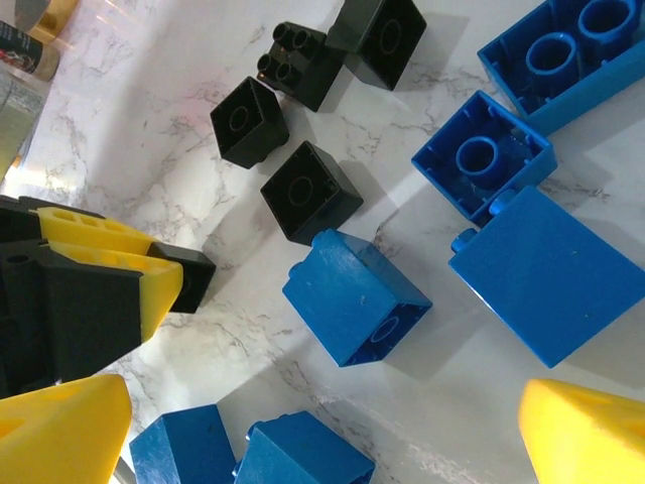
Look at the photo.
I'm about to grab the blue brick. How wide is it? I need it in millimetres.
Around 48 mm.

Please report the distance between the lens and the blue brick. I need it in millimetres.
Around 133 mm.

